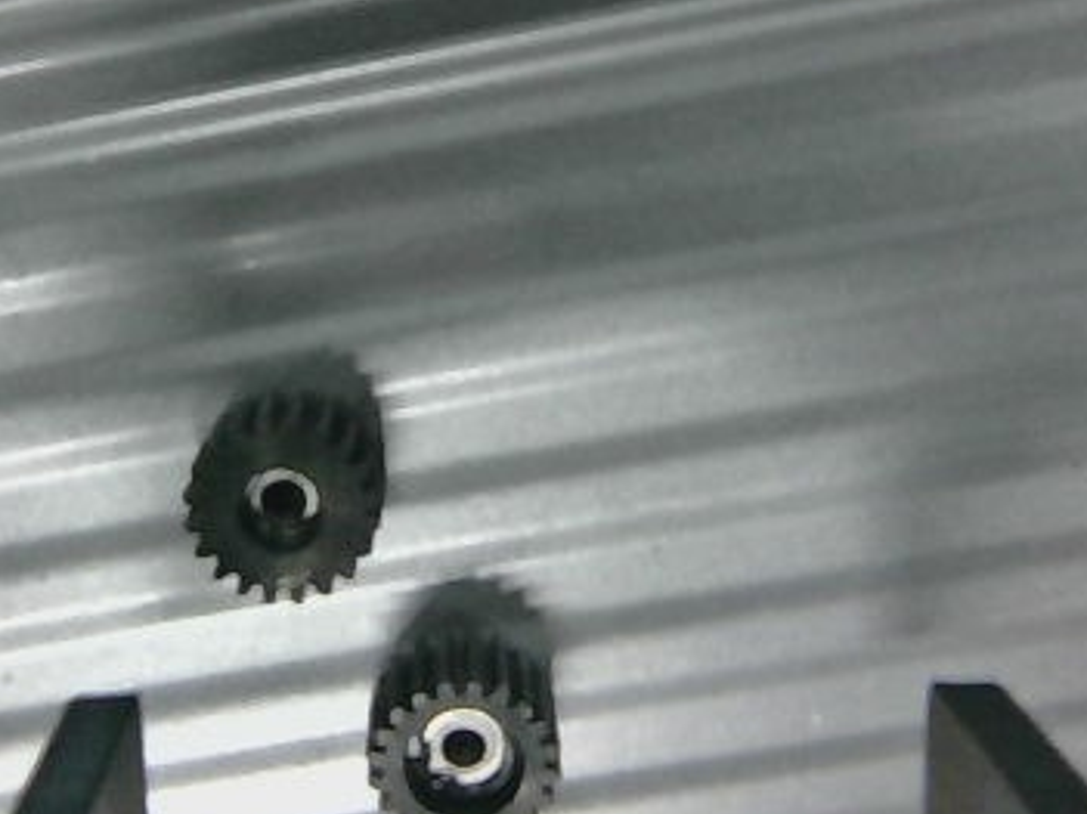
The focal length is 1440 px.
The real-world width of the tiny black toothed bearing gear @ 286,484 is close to 0.8 inches.
